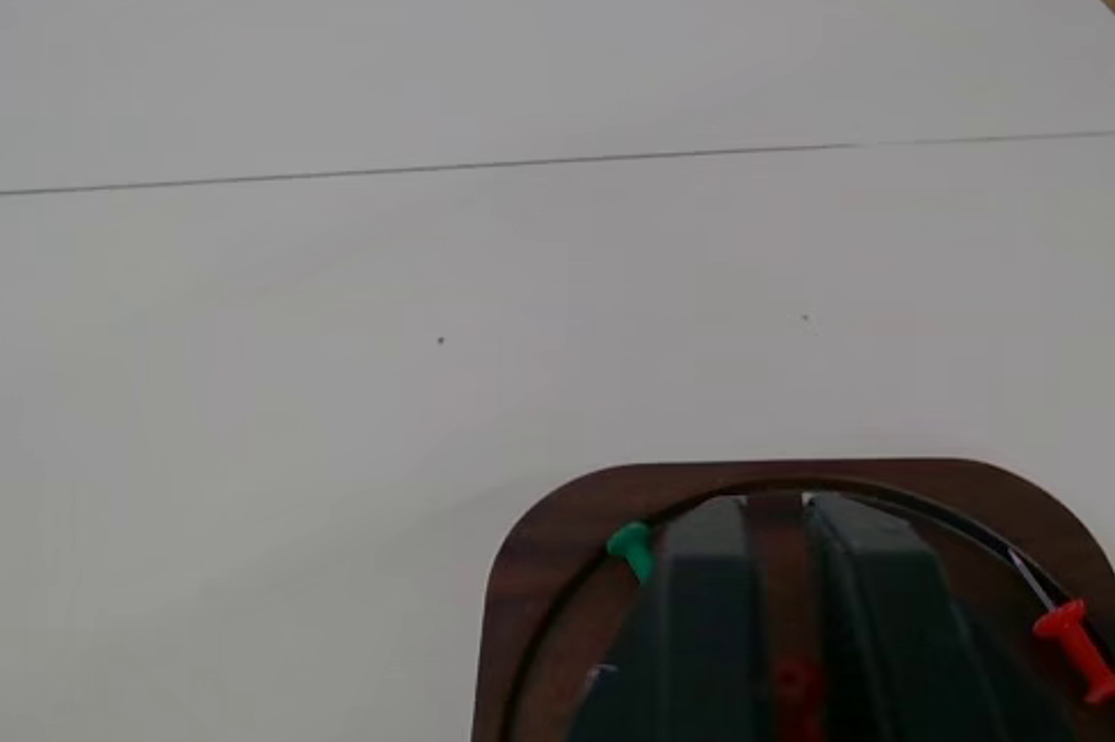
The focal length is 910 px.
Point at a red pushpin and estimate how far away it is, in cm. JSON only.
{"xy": [1063, 626], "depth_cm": 13.3}
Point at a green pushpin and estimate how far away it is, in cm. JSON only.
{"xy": [631, 542], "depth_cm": 13.7}
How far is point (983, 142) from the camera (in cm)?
23.3
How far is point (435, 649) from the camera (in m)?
0.145
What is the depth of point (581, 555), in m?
0.138
